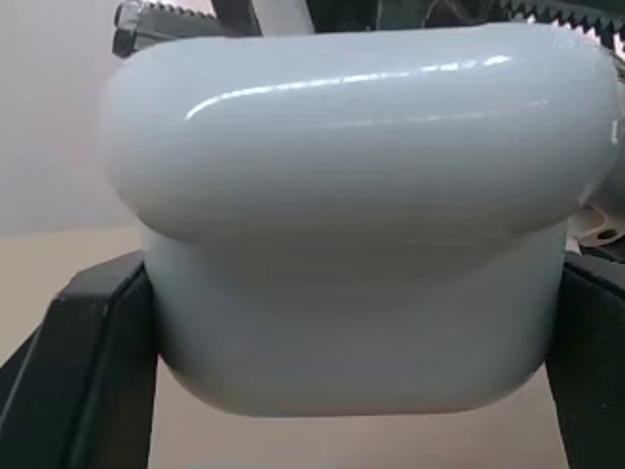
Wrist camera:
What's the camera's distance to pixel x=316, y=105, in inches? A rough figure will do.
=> 3 inches
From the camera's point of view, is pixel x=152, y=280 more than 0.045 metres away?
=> yep
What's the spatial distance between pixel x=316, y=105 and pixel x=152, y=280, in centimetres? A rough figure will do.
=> 3 centimetres
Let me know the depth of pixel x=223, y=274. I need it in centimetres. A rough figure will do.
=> 9 centimetres
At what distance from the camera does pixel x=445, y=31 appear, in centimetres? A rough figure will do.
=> 8 centimetres
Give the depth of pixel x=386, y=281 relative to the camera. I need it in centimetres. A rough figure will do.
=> 9 centimetres
